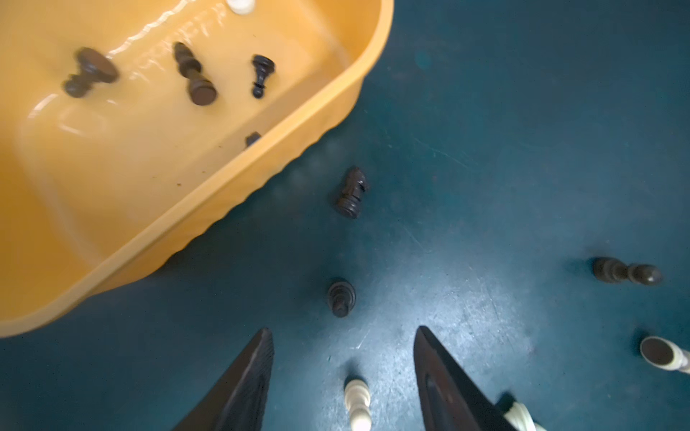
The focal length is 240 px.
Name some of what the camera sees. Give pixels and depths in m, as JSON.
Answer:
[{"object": "black pawn", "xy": [340, 299], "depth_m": 0.146}, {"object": "cream pawn", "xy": [358, 406], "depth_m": 0.133}, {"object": "black knight", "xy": [351, 193], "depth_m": 0.152}]

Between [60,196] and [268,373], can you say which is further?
[60,196]

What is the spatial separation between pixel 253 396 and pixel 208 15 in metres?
0.220

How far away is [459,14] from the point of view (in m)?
0.175

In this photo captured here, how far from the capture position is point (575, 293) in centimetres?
15.5

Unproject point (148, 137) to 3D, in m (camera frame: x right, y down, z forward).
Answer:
(-0.131, -0.046, 0.164)

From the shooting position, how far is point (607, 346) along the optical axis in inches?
5.95

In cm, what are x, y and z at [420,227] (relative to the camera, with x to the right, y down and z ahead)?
(5.2, 1.1, 15.9)

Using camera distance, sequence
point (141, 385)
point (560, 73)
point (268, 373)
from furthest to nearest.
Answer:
point (560, 73)
point (141, 385)
point (268, 373)

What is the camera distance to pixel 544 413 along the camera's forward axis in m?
0.147

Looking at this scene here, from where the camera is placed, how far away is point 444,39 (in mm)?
173

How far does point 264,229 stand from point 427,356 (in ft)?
0.384

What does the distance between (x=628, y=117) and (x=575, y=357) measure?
156mm

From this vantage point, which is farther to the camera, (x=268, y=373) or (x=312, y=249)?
(x=312, y=249)

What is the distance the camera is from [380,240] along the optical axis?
159mm

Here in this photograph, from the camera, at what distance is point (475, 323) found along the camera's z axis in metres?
0.153

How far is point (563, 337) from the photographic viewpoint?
152 millimetres

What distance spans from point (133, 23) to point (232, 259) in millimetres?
166
